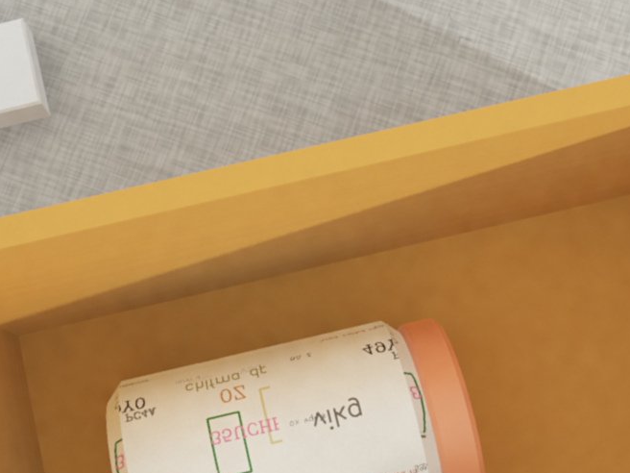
| further back: point <374, 210> or point <423, 235> | Point <423, 235> |
| Euclidean point <534, 224>–point <503, 230> | 0.5 inches |
| camera-to-point <424, 415> distance | 16.2 inches |
| point <534, 224> depth | 19.7 inches |
| point <164, 397> depth | 16.5 inches |
| camera-to-point <153, 59> distance | 20.2 inches |
| depth to point <503, 230> | 19.7 inches |
